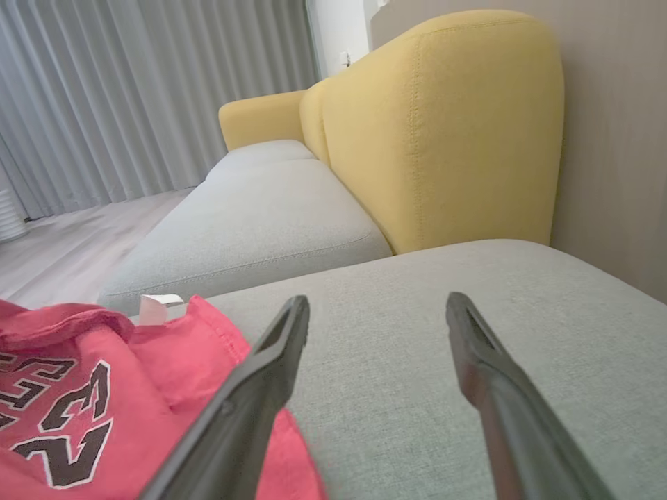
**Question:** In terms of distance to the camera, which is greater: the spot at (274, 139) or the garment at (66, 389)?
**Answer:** The spot at (274, 139), I'd say.

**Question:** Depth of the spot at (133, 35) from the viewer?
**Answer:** Approximately 3.20 meters.

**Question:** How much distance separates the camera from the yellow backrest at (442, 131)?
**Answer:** It's about 0.54 meters away.

